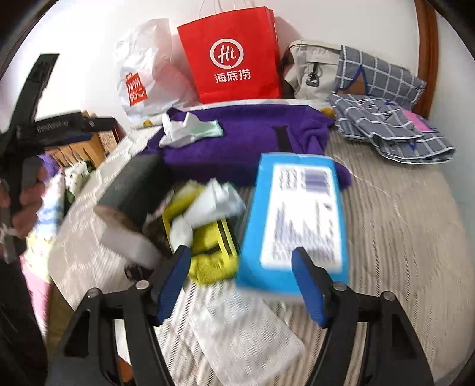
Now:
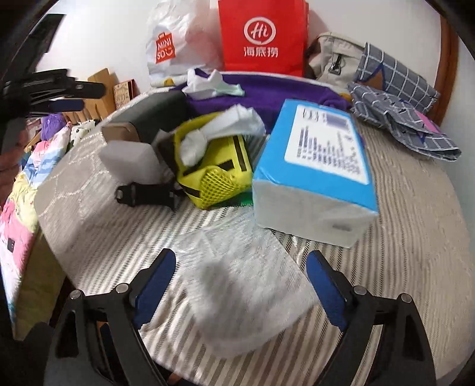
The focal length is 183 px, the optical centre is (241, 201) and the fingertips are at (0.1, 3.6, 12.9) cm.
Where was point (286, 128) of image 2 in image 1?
[262, 215]
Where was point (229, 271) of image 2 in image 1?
[233, 336]
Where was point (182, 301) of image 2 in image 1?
[202, 360]
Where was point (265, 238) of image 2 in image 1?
[258, 308]
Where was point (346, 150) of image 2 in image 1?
[323, 227]
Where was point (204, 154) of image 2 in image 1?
[193, 241]
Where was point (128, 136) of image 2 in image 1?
[121, 219]
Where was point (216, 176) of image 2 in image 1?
[207, 268]
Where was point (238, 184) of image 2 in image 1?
[227, 270]
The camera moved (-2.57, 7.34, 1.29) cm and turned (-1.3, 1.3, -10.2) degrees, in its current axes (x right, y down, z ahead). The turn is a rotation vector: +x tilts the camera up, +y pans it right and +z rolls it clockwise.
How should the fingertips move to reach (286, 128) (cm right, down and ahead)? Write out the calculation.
In image 1: (262, 215)
Lens distortion: small
Without the rotation = (262, 215) rotated by (1.3, -1.3, 10.2) degrees = (255, 214)
Parallax in y = 214 - 128 = 86 px
Pixels from centre = 214 - 201 = 13 px
Depth = (focal length * move down - pixels from centre * move ahead) / parallax = (183 * 7.34 - 13 * 1.29) / 86 = (1343.22 - 16.77) / 86 = 1326.45 / 86 = 15.4 cm
Right of the camera: about 4.1 cm
Down from the camera: about -6.6 cm
From the fingertips = (right, down, depth) - fingertips = (4.1, -6.6, 15.4) - (0.1, 3.6, 12.9) = (4.0, -10.2, 2.5) cm
Would closing now pinch that exact spot? no
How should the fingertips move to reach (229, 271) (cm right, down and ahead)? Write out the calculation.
In image 1: (233, 336)
Lens distortion: too large to triangulate
Depth by eye: about 13.6 cm
Right of the camera: about -0.9 cm
Down from the camera: about 5.4 cm
From the fingertips = (right, down, depth) - fingertips = (-0.9, 5.4, 13.6) - (0.1, 3.6, 12.9) = (-1.0, 1.8, 0.7) cm
Would closing now pinch that exact spot? no
